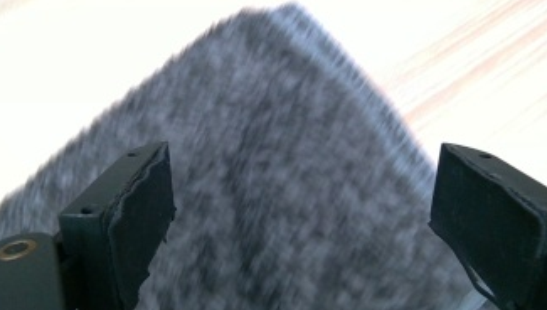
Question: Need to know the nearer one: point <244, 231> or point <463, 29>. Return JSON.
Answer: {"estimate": "point <244, 231>"}

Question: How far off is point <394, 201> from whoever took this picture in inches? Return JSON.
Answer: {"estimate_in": 5.5}

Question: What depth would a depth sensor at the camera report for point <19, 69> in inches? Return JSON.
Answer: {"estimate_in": 6.4}

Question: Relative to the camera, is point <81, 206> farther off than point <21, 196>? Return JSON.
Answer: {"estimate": false}

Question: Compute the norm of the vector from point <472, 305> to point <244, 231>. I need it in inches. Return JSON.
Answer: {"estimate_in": 3.2}

